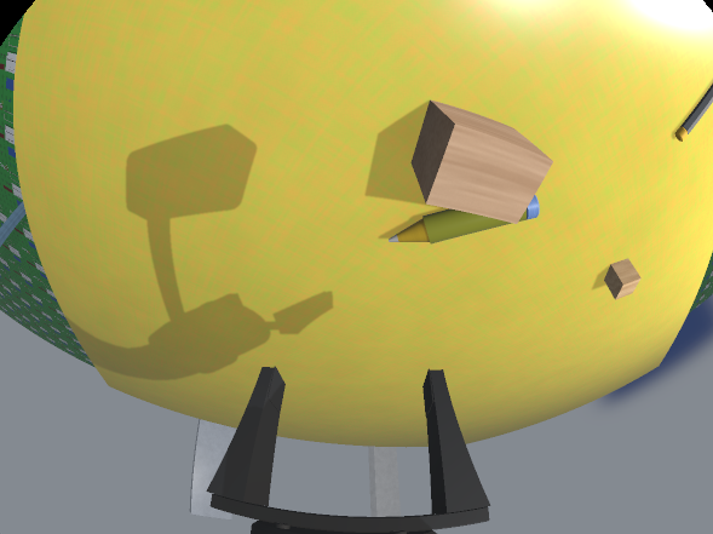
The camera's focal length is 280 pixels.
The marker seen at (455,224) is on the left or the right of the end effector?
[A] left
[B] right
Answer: B
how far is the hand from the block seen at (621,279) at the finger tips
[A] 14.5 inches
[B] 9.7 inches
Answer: B
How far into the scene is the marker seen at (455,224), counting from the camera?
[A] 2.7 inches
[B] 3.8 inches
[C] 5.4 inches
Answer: C
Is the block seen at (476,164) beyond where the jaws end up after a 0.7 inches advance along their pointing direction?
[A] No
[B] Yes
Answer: B
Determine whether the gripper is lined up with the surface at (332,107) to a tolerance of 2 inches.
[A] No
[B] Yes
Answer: A
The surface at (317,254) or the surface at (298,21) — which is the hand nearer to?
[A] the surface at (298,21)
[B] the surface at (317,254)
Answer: B
